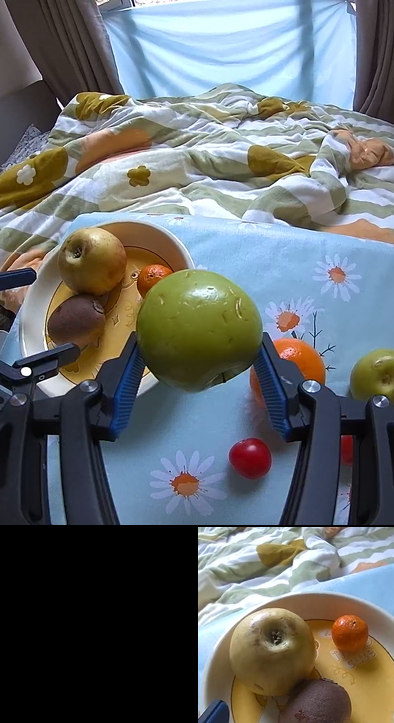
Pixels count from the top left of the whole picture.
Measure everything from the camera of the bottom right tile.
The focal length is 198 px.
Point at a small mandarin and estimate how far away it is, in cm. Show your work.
Location: (349, 632)
Endpoints: (331, 635), (368, 633)
Size in pixels = sqrt((368 - 331)^2 + (635 - 633)^2) = 37 px
Physical size ≈ 3.5 cm
Depth = focal length * physical size / size in pixels = 198 * 3.5 / 37 = 18.7 cm
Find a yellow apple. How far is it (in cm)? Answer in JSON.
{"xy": [271, 651], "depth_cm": 13.1}
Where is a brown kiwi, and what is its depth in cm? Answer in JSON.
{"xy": [314, 719], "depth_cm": 12.5}
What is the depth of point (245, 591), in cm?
50.4
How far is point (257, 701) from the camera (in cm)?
16.6
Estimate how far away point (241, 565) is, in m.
0.543
